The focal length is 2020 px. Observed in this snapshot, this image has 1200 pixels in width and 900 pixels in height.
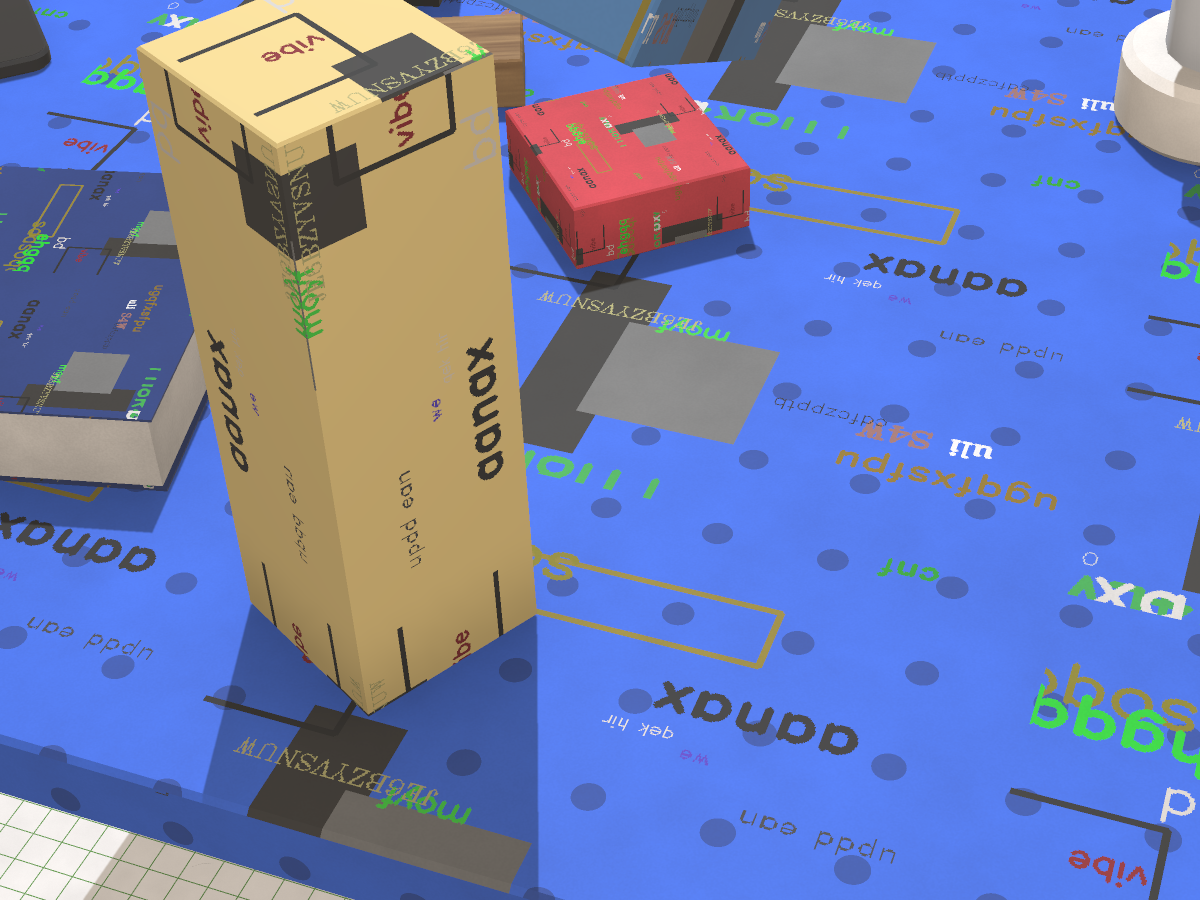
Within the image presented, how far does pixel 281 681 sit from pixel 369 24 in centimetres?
21.7

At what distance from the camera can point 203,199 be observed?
544 millimetres

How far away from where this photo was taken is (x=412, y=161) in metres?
0.525

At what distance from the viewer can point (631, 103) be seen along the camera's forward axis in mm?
845

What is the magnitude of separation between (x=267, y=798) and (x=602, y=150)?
1.072ft

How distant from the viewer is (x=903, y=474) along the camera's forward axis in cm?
70.6

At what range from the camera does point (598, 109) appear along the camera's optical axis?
0.843 m

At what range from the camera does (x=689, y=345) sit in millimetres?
766

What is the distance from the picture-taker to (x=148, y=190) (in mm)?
801

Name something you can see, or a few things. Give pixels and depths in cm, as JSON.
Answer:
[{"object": "box", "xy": [353, 325], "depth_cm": 54.0}]

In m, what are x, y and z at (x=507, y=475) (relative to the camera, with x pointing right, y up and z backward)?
(-0.028, -0.008, -0.614)

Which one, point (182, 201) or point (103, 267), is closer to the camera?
point (182, 201)

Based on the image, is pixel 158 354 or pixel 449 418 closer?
pixel 449 418

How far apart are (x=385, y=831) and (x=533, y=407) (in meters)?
0.199

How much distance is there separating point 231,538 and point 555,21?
38.4 cm

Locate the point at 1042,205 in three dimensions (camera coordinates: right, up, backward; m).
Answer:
(0.182, 0.100, -0.829)

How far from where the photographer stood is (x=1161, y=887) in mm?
569

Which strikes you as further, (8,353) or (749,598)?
(8,353)
